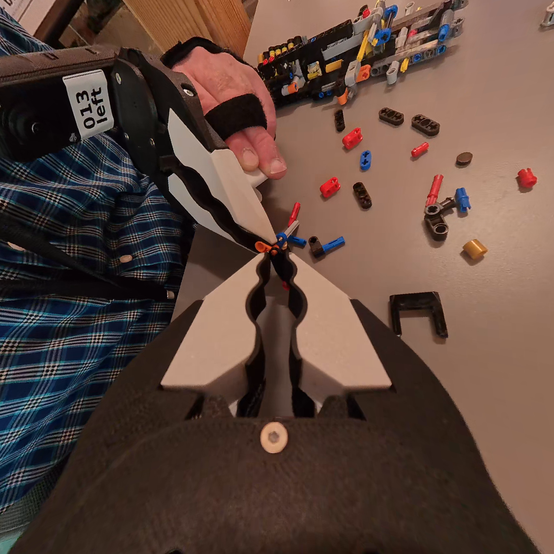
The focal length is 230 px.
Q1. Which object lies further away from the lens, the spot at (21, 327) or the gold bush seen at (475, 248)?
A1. The spot at (21, 327).

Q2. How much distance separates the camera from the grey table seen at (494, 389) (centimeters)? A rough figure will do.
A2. 10 centimeters.

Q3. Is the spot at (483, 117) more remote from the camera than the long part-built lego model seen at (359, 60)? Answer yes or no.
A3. No.

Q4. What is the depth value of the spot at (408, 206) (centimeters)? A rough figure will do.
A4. 15 centimeters.

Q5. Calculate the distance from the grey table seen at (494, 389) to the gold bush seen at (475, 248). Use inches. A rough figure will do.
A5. 3 inches.

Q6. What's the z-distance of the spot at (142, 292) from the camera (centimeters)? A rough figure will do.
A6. 22 centimeters.

